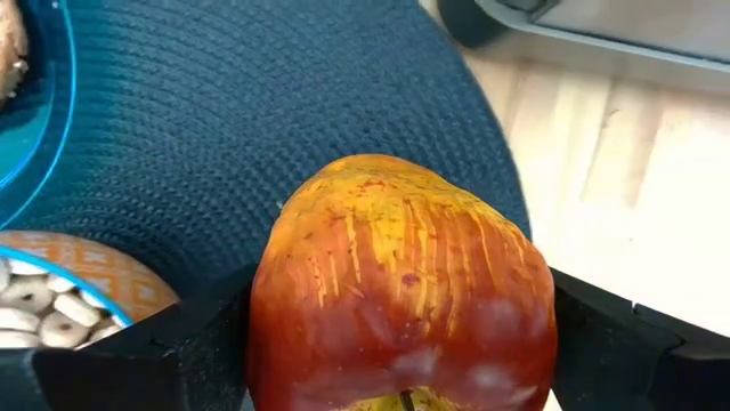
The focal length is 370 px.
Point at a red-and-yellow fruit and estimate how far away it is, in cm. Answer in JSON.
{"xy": [402, 296], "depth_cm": 6.6}
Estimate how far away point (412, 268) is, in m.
0.068
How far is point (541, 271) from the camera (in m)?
0.077
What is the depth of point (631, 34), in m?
0.124
